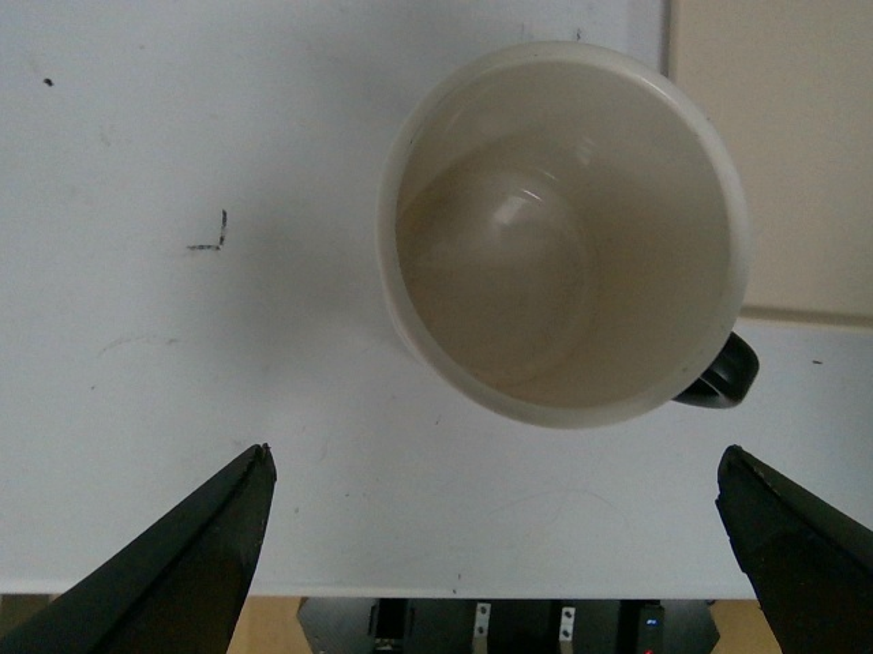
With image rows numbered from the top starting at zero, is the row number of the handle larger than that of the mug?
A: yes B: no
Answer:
A
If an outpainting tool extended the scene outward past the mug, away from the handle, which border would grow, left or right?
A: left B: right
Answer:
A
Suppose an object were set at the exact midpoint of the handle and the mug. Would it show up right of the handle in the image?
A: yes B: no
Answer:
B
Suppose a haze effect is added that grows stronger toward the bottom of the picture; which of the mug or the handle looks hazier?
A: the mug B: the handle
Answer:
B
